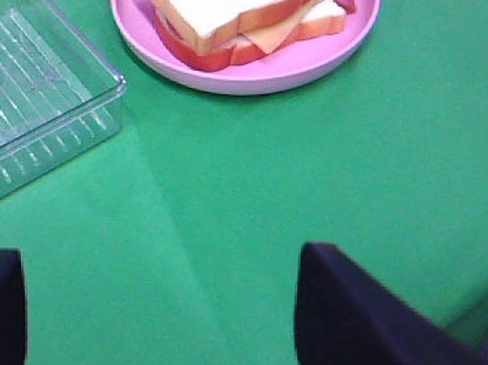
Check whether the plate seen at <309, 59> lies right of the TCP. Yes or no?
Yes
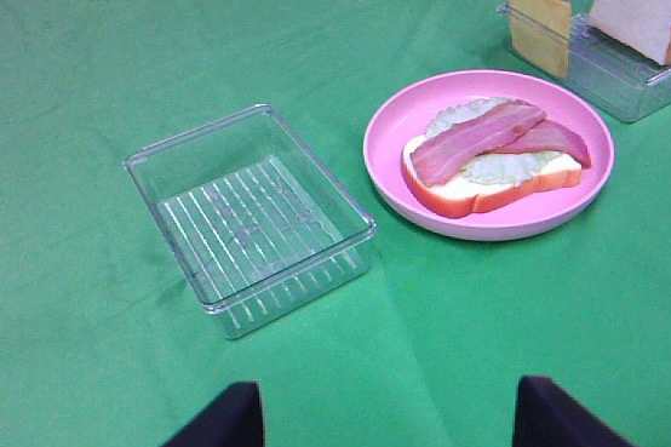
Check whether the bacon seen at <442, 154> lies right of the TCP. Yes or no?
Yes
